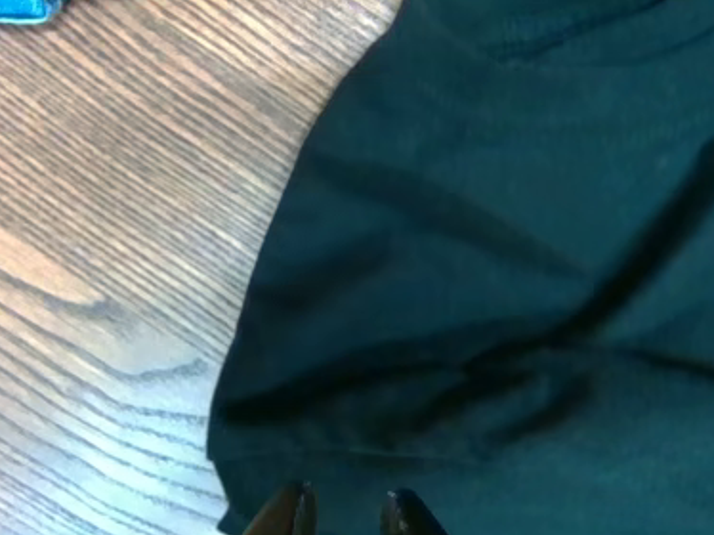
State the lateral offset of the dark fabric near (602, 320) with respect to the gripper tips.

right 3.3 in

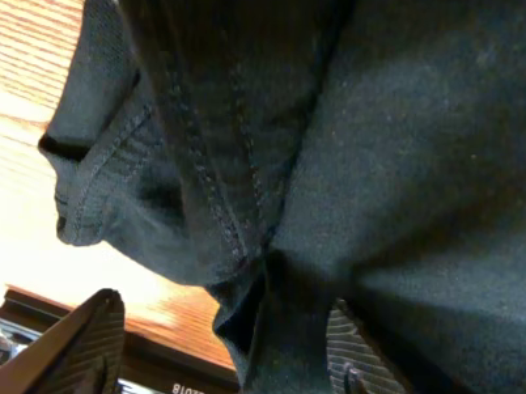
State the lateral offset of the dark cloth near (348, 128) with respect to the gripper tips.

right 1.1 in

